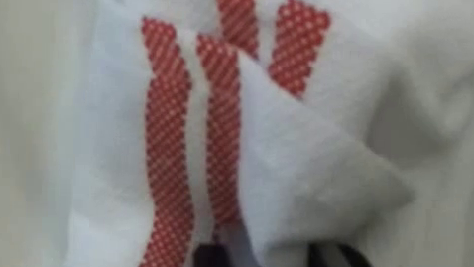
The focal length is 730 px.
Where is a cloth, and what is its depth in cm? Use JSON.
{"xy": [289, 31], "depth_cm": 14.0}
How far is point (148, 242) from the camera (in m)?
0.16
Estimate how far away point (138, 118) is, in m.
0.16
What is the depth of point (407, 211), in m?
0.15
